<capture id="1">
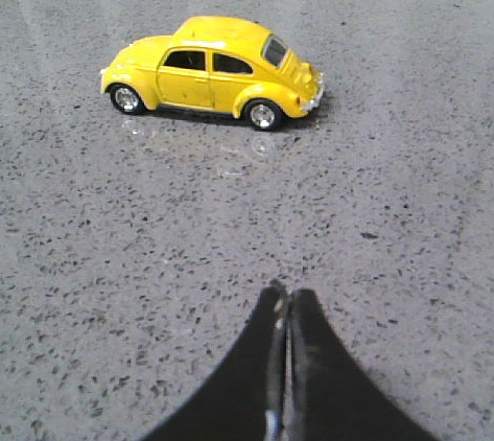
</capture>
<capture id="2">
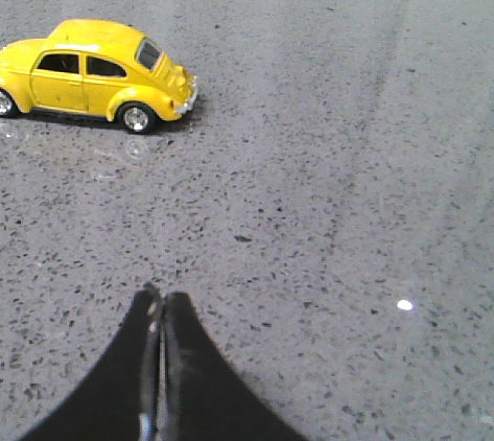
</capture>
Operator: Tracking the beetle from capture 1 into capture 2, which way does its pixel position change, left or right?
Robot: left
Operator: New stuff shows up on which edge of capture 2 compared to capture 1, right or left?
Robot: right
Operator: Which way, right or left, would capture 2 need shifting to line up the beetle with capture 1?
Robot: right
